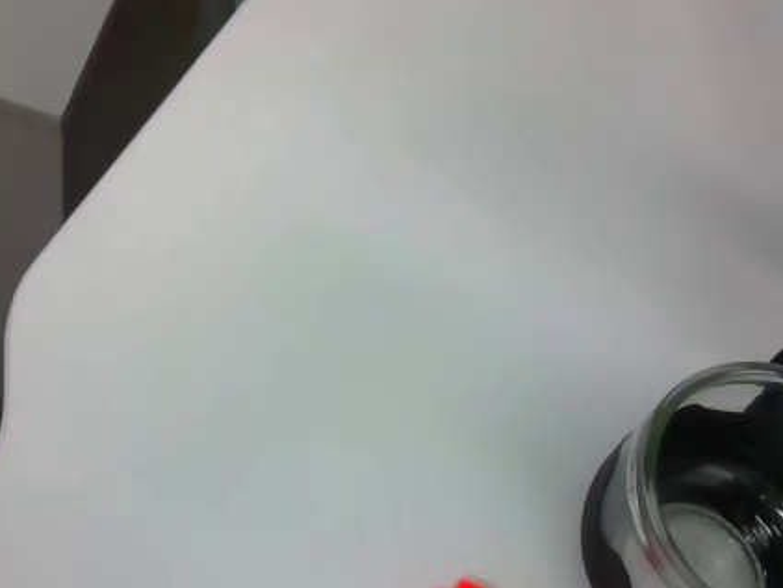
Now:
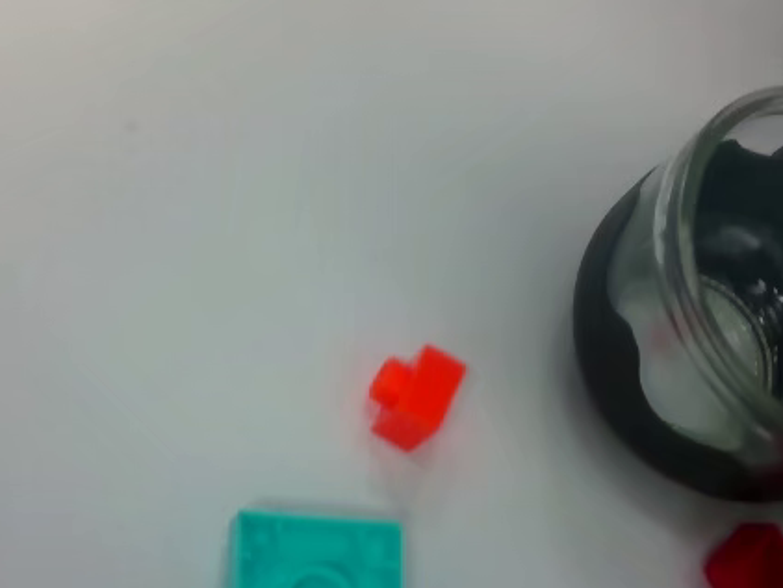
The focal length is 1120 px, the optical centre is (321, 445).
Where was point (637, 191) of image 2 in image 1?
[618, 450]
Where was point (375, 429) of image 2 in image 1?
out of view
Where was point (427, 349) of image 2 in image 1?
[462, 582]
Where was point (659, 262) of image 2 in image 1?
[633, 511]
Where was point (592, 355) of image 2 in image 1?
[598, 579]
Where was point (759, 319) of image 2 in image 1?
[747, 538]
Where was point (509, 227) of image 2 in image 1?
[528, 473]
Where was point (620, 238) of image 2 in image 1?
[607, 488]
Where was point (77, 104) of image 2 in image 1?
[185, 407]
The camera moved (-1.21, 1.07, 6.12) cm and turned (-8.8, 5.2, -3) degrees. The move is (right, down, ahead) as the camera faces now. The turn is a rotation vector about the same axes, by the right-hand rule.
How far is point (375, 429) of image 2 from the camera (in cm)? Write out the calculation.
Match in image 1: out of view, so can't triangulate
Estimated depth ≈ 22.5 cm
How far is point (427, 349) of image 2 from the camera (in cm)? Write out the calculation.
Match in image 1: (462, 582)
Lens distortion: small
Corrected for the turn = (462, 582) rotated by (8.8, -5.2, 3) degrees = (356, 413)
Parallax in x = 356 - 427 = -71 px
Pixels from centre = 356 - 321 = 35 px
Depth = (focal length × move right - pixels from centre × move ahead) / parallax = (1120 × (-1.21) - 35 × 6.12) / (-71) = (-1355.2 - 214.2) / (-71) = -1569.4 / (-71) = 22.1 cm
